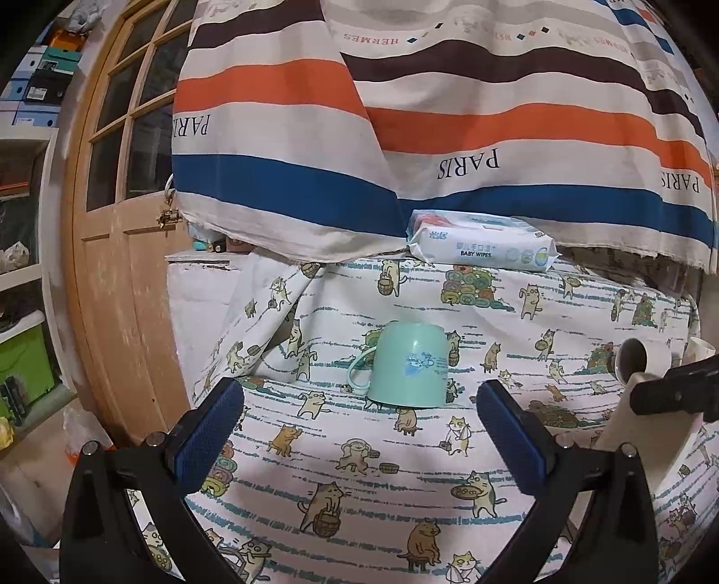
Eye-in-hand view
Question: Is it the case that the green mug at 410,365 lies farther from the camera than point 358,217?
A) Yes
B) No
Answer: B

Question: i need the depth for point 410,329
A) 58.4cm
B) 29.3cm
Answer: B

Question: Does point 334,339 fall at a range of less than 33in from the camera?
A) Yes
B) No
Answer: A

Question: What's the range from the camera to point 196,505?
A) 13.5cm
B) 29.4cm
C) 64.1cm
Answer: A

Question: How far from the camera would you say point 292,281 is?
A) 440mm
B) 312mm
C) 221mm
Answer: B

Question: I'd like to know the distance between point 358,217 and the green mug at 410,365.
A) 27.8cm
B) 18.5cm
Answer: B

